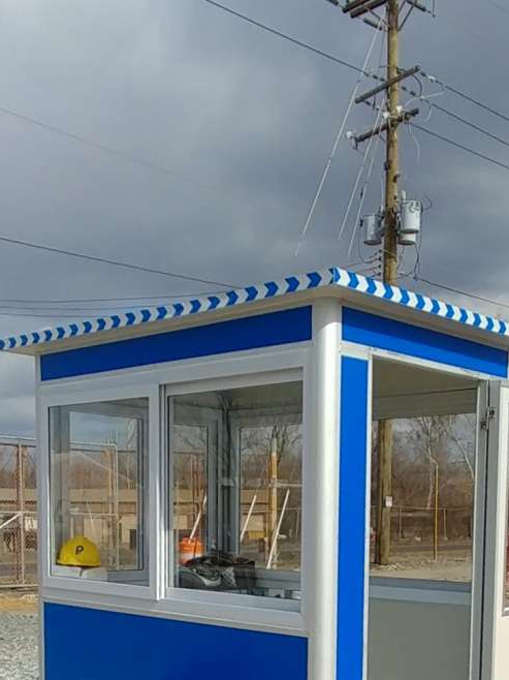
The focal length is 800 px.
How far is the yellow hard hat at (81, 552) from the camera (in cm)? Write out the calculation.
Edges: (57, 553), (100, 553)
Physical size ≈ 27.7 cm
Apparent size = 100 - 57 = 43 px
Depth = focal length * physical size / apparent size = 800 * 27.7 / 43 = 515.3 cm
